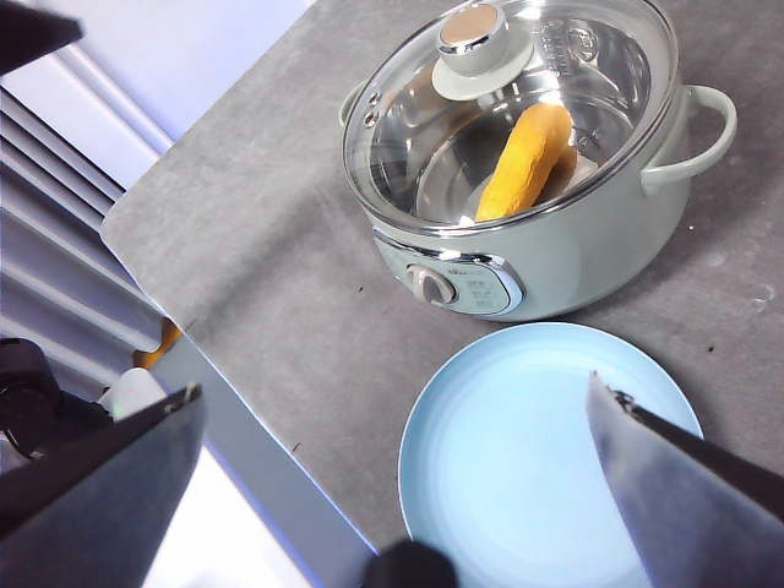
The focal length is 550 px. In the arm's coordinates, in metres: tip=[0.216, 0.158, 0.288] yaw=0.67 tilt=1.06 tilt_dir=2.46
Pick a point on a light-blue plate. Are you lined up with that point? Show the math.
Light-blue plate: at (505, 490)
Spot straight below the gripper: below the picture
Gap right in the picture ≈ -0.026 m
Gap up in the picture ≈ 0.061 m
Picture right, in the arm's axes = (cos(yaw), sin(yaw)) = (cos(0.67), sin(0.67)) = (0.784, 0.621)
Picture up, in the arm's axes = (-sin(yaw), cos(yaw)) = (-0.621, 0.784)
Move = gap right * picture right + gap up * picture up = -0.026 * (0.784, 0.621) + 0.061 * (-0.621, 0.784) = (-0.058, 0.032) m
Target = tip + move = (0.216, 0.158) + (-0.058, 0.032) = (0.158, 0.190) m
Length of the move = sqrt((-0.058)^2 + 0.032^2) = 0.066 m
Lined up (within 0.02 m)? 0.066 >= 0.02, so no
